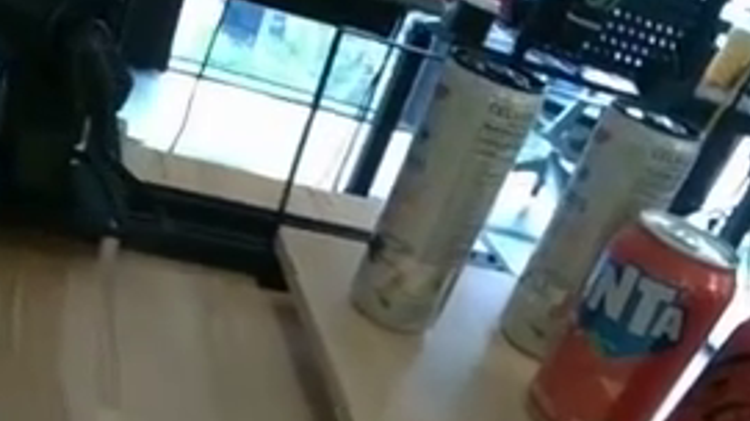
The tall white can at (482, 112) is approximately 5.3 cm in width.
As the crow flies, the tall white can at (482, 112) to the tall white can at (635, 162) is 10.1 cm.
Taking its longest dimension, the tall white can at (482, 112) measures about 15.9 cm.
